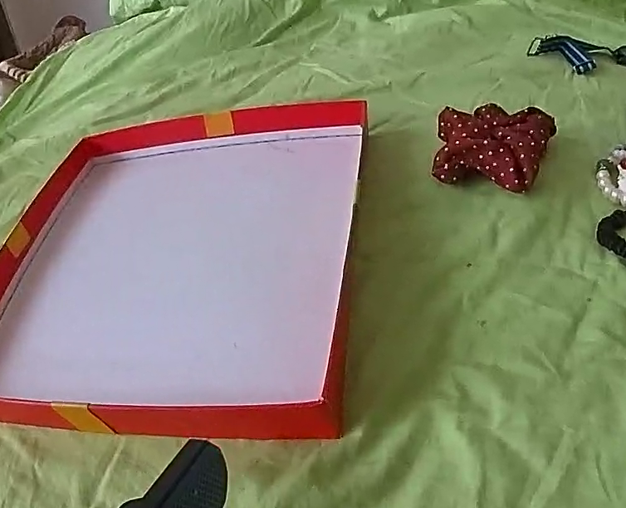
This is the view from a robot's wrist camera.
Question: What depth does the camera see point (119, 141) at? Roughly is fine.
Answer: Point (119, 141) sits about 43cm away.

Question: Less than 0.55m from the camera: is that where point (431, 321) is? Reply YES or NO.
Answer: YES

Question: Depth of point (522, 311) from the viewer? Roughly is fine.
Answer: It's roughly 24cm from the lens.

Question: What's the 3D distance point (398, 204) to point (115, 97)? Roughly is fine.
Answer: Around 41cm, point to point.

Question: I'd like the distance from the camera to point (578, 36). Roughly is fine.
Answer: It's 47cm away.

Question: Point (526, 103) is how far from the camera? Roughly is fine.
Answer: Maybe 38cm.

